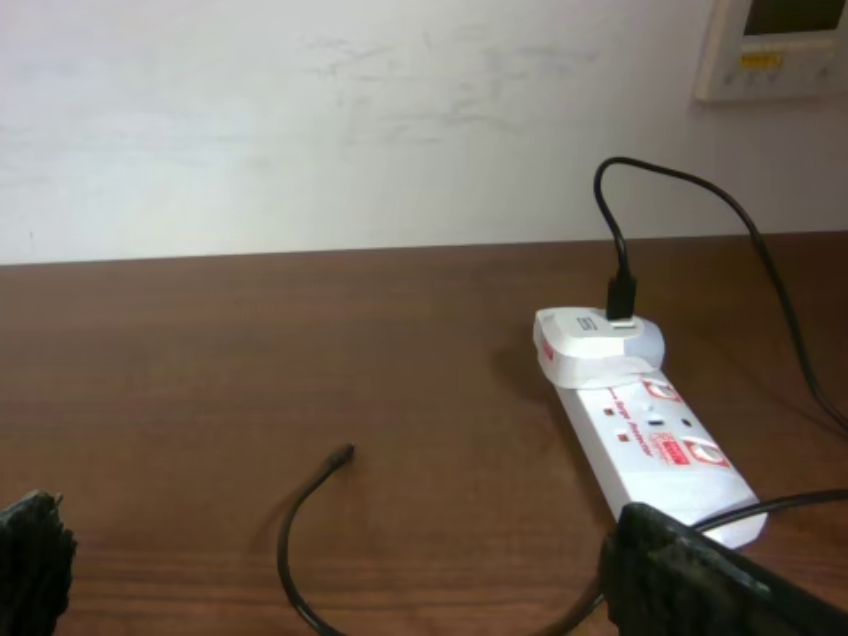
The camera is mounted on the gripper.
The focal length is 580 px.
Question: fingertips—the power strip seen at (649, 424) distance?
Answer: 0.288 m

Question: Tell me whether the jaws would still fall short of the black plug seen at (620, 295) once pushed 0.4 m along their axis.
Answer: nope

Question: Estimate the left/right move needed to align the gripper with the black plug seen at (620, 295).
Answer: right: 0.170 m

